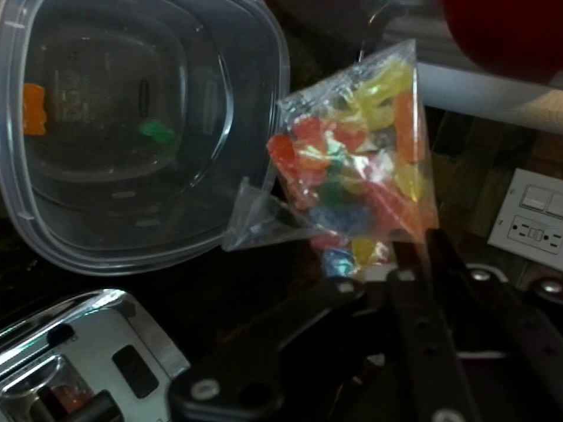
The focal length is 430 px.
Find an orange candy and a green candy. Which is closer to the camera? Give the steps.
Orange candy: pixel (34, 109), depth ~ 24.7 cm
Green candy: pixel (157, 132), depth ~ 31.1 cm
Comparison: 24.7 < 31.1
Closer: orange candy
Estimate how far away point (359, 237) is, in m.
0.17
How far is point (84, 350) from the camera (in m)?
0.25
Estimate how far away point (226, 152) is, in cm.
31.2
